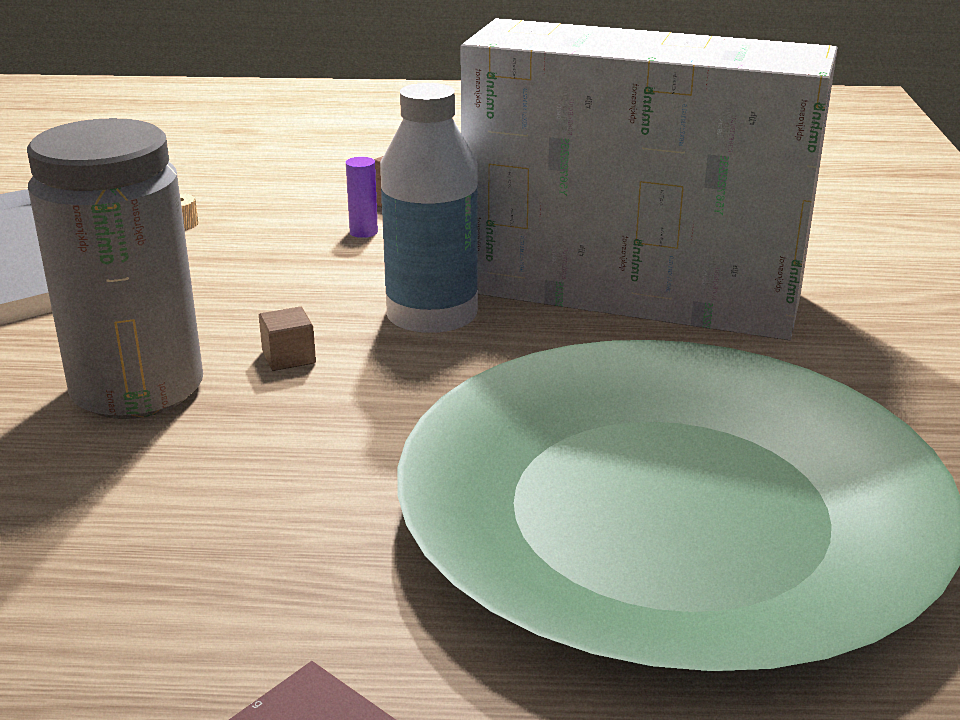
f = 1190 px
<question>In this image, which is closer: the bottle at (429,215) or the plate at (681,505)?
[1] the plate
[2] the bottle</question>
<answer>1</answer>
<question>Is the box at (645,170) nearer to the camera than the cylinder at (361,196), or the other way round?
[1] the box
[2] the cylinder</question>
<answer>1</answer>
<question>what depth is the spot at (780,283) at
[1] 67 cm
[2] 128 cm</question>
<answer>1</answer>
<question>Let me know the depth of the spot at (71,60).
[1] 99 cm
[2] 342 cm
[3] 226 cm
[4] 149 cm</question>
<answer>2</answer>
<question>What distance separates the spot at (548,126) from the camera?
[1] 67 cm
[2] 137 cm</question>
<answer>1</answer>
<question>what's the real distance the box at (645,170) to the cylinder at (361,196)
[1] 47 cm
[2] 10 cm
[3] 22 cm
[4] 5 cm</question>
<answer>3</answer>
